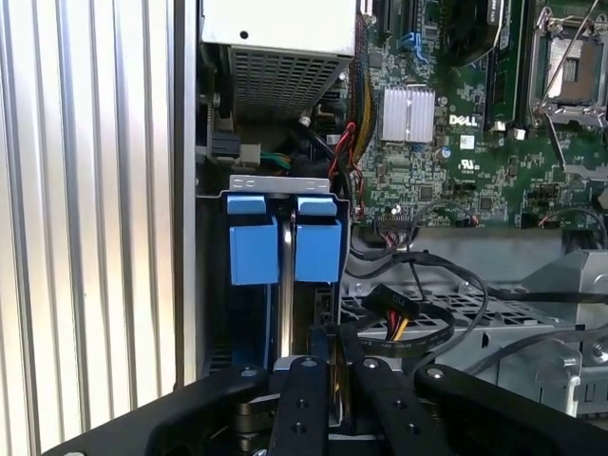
farthest of the point at <302, 198> and the point at <14, 303> ... the point at <14, 303>
the point at <50, 183>/the point at <313, 272> closer to camera ... the point at <313, 272>
closer to camera (the point at <483, 402> vs the point at <59, 64>) ... the point at <483, 402>
the point at <186, 138> depth value ... 14.5 centimeters
